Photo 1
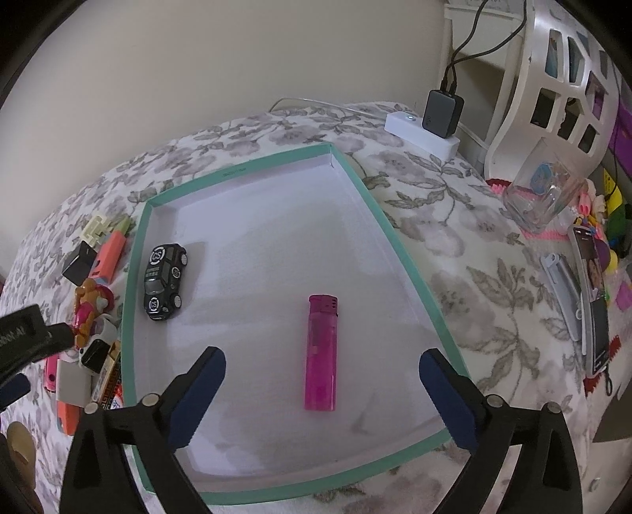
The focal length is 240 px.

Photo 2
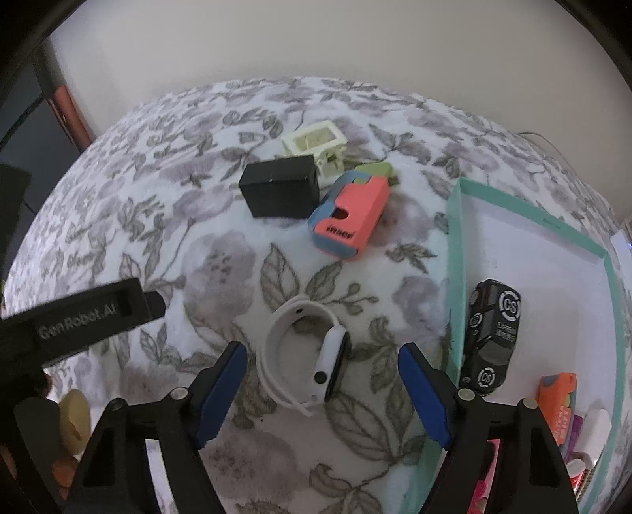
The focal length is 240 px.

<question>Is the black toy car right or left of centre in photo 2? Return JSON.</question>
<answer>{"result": "right"}</answer>
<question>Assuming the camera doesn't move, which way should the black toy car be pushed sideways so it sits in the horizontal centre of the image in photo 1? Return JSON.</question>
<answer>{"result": "right"}</answer>
